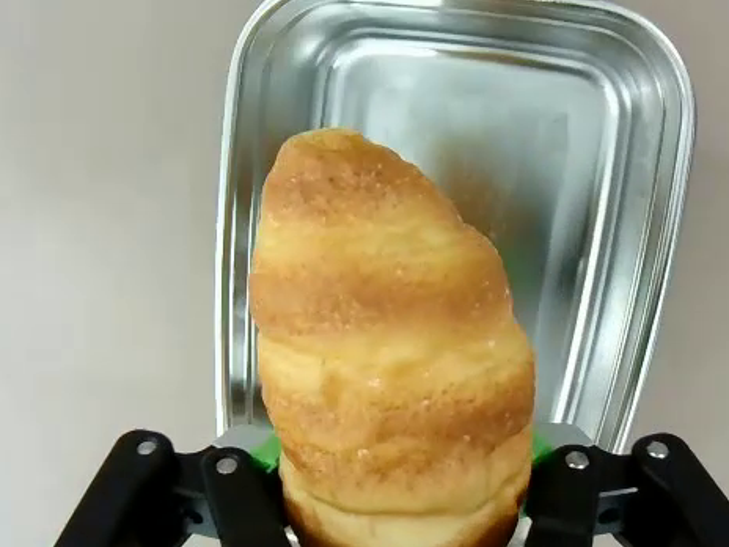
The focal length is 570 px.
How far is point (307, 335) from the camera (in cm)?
8.7
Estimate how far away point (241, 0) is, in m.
0.203
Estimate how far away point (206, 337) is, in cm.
23.4
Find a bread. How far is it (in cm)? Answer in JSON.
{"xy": [398, 367], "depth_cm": 8.4}
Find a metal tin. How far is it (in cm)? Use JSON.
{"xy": [541, 102], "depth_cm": 18.7}
